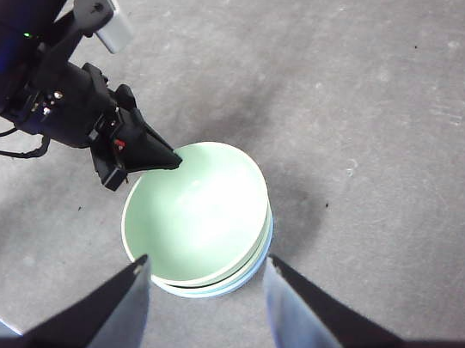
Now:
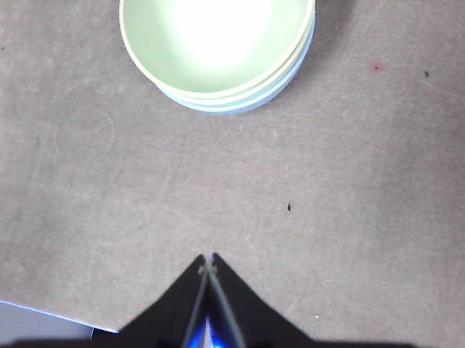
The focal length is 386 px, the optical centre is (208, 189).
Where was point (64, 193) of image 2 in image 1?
hidden
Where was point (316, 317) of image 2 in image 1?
out of view
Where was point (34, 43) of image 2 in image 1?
hidden
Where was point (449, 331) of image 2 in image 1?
out of view
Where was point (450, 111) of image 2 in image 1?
out of view
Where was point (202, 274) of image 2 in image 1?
on the gripper
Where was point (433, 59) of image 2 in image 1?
out of view
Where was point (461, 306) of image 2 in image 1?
out of view
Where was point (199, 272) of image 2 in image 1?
on the gripper
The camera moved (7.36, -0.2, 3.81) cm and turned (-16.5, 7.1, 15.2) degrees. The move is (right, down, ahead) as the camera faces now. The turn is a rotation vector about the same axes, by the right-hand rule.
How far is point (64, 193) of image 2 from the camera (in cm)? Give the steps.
In image 1: hidden, so can't triangulate
Estimated depth ≈ 37.3 cm
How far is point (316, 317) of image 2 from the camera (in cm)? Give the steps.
In image 1: out of view, so can't triangulate
Estimated depth ≈ 29.9 cm
